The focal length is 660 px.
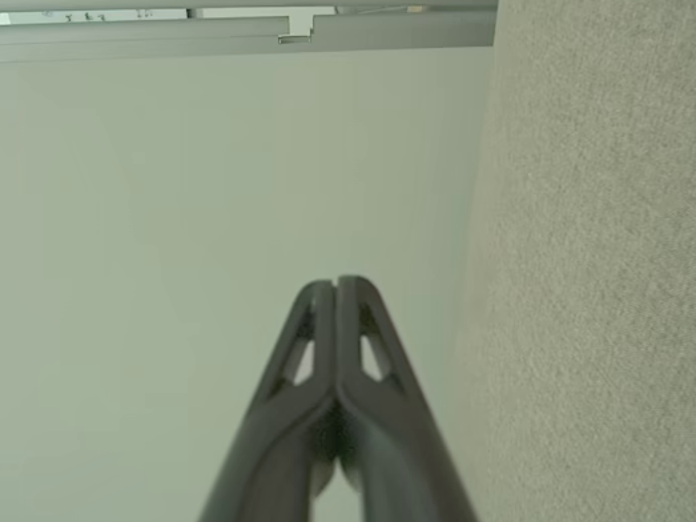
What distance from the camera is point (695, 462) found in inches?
9.01

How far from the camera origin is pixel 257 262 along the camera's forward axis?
57.2 cm

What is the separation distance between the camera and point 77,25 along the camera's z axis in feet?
1.67

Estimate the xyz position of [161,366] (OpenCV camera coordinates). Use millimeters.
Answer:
(-174, 98, 605)

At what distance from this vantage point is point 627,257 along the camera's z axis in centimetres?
26.6

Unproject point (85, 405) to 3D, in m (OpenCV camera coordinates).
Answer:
(-0.250, 0.137, 0.615)

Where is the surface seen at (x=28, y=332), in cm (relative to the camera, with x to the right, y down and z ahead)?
(-28.1, 6.2, 56.2)

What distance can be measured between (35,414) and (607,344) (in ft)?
1.76

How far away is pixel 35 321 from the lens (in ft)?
1.83

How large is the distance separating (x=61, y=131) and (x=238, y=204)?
0.15 m

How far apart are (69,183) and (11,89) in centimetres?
8.2

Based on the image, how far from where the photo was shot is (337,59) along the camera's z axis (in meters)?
0.56

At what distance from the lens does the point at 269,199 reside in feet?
1.82

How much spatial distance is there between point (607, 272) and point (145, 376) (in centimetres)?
45.0

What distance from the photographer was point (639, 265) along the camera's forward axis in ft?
0.84

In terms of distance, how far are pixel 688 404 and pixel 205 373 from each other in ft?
1.55

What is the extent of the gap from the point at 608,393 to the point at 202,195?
346mm

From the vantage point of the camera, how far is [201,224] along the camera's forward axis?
1.761 feet
